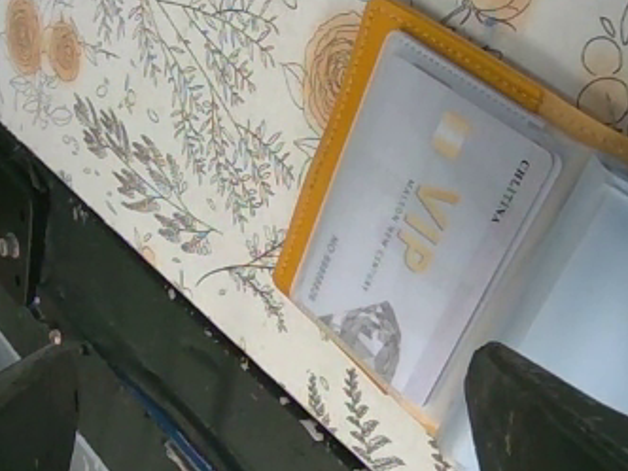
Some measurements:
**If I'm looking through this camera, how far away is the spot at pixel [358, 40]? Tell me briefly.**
It's about 23 cm away.

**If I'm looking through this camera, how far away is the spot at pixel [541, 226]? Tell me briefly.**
It's about 20 cm away.

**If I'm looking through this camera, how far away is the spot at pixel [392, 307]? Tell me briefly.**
It's about 23 cm away.

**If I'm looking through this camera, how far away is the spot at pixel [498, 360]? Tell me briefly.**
It's about 13 cm away.

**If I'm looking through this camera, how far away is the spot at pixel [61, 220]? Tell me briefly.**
It's about 39 cm away.

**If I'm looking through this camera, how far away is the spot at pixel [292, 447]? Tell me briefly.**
It's about 29 cm away.

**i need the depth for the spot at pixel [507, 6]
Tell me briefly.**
20 cm, roughly.

